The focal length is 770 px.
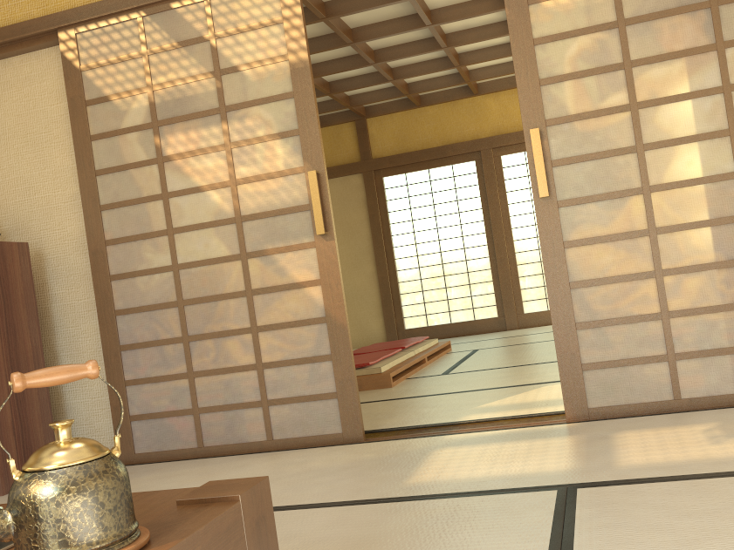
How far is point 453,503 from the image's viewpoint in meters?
2.37

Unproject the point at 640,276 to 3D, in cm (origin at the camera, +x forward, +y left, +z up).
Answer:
(327, -117, -1)

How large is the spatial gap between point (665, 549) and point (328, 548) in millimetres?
885

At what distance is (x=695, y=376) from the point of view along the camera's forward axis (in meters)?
3.21

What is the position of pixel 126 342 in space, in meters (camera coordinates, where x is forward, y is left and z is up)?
(3.98, 1.22, -0.35)

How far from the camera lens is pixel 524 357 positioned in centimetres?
609

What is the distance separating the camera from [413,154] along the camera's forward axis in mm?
9617

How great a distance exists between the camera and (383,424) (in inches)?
156

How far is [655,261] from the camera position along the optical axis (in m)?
3.25

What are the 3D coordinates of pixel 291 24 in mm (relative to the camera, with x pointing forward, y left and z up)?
(3687, 354, 1185)

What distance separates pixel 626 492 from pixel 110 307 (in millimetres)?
2758

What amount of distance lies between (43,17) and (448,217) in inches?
242

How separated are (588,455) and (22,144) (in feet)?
11.0

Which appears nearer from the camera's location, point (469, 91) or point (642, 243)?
point (642, 243)

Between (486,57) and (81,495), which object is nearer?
(81,495)

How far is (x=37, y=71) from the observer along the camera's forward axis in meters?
4.22

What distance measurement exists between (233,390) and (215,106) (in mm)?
1394

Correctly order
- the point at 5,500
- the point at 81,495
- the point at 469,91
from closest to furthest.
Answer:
the point at 81,495, the point at 5,500, the point at 469,91

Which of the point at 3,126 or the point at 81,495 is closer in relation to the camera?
the point at 81,495

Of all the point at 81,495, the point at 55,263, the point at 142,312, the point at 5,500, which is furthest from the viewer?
the point at 55,263

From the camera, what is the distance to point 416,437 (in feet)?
11.5

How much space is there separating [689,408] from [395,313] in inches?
261

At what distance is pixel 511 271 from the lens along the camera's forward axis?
30.7 ft
